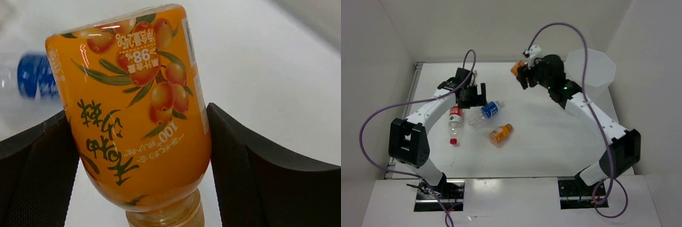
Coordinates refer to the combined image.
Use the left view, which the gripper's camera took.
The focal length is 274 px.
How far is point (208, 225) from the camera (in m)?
0.37
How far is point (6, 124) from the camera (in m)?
0.39
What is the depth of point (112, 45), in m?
0.09
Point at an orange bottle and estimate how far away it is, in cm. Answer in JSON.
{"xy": [133, 117], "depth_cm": 9.9}
